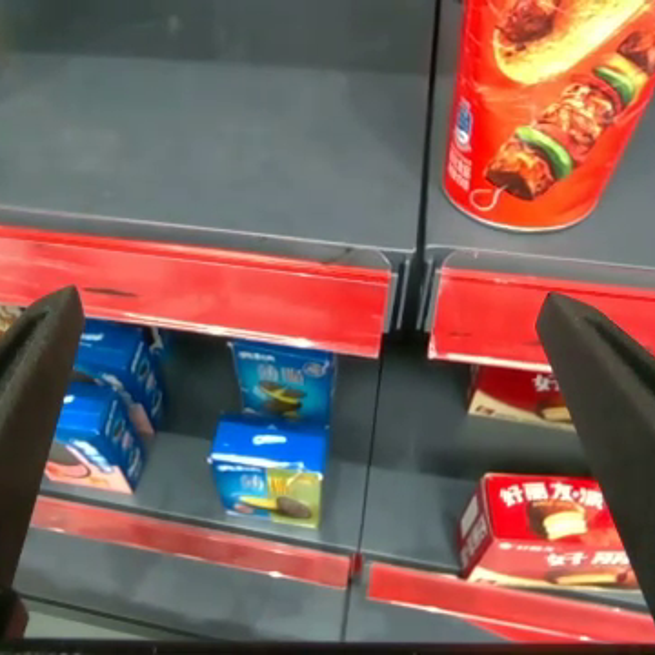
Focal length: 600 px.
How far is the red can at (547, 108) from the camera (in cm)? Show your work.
Real span ≈ 6.5 cm
Opposite edges: (456, 97), (638, 119)
Span in pixels = √((638 - 456)² + (119 - 97)²) = 183 px
Depth = focal length × real span / span in pixels = 600 × 6.5 / 183 = 21.3 cm
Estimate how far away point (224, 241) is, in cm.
26.4
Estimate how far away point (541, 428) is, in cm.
64.8
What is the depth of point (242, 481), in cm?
53.6
